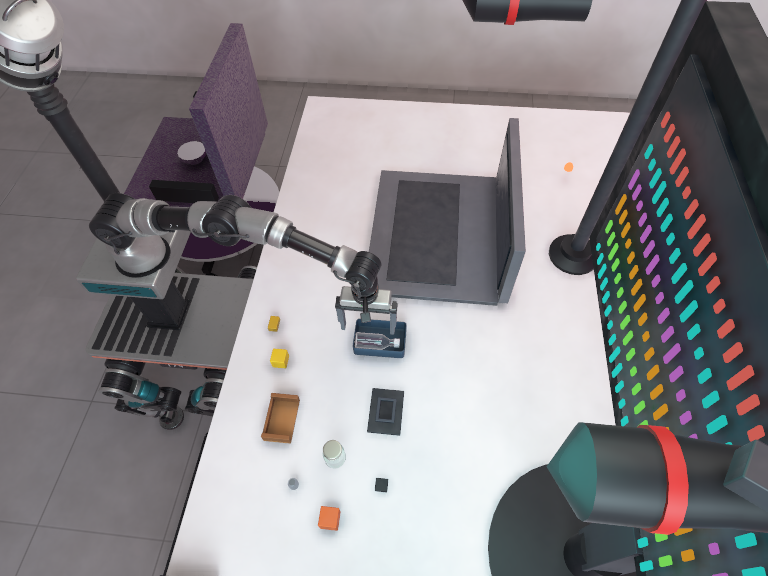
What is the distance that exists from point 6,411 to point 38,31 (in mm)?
1866

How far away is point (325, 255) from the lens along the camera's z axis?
121.4cm

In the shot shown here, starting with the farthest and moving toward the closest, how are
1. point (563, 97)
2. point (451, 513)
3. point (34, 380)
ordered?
point (563, 97), point (34, 380), point (451, 513)

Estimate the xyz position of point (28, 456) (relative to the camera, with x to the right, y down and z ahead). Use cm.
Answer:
(-146.5, 69.4, 213.7)

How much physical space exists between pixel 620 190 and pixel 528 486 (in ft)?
2.442

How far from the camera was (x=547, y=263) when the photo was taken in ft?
5.545

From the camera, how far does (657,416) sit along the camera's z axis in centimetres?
78.5

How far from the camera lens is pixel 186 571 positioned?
4.007 feet

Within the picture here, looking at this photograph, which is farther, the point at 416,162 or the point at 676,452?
the point at 416,162

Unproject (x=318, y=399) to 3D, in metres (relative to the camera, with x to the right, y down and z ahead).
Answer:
(-0.183, 0.311, 1.449)

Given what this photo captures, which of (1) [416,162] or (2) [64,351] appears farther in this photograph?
(2) [64,351]

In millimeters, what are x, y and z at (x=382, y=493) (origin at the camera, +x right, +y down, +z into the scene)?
(-4, 518, 1309)

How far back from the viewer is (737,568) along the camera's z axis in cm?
58.9

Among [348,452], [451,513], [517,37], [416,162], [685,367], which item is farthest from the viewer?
[517,37]

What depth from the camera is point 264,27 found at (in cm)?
318.3

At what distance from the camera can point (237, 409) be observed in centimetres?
143.8

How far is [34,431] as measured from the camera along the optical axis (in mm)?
2195

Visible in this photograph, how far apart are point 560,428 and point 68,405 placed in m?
2.042

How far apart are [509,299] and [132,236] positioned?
1.094 m

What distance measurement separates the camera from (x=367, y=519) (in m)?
1.276

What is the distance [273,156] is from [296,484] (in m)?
2.240

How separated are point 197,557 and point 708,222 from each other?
1.266 m

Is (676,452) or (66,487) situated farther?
(66,487)
